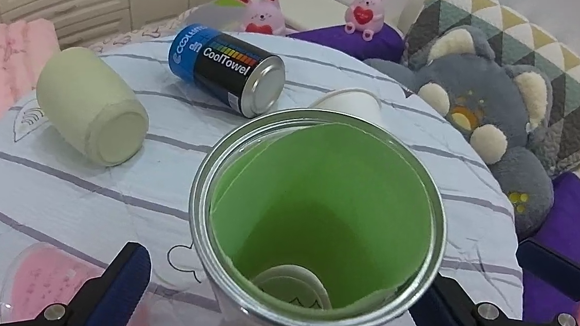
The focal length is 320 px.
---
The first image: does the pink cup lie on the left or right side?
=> Left
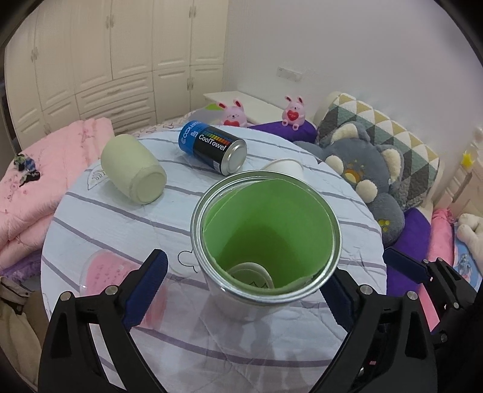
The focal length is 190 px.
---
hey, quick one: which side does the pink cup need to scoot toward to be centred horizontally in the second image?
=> Right
